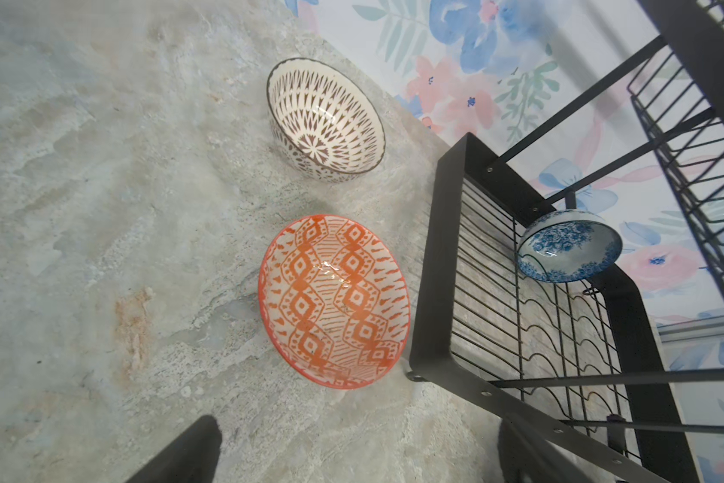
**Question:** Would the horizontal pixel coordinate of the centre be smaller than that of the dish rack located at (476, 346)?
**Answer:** Yes

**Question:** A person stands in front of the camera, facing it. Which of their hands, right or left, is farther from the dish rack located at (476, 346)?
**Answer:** Right

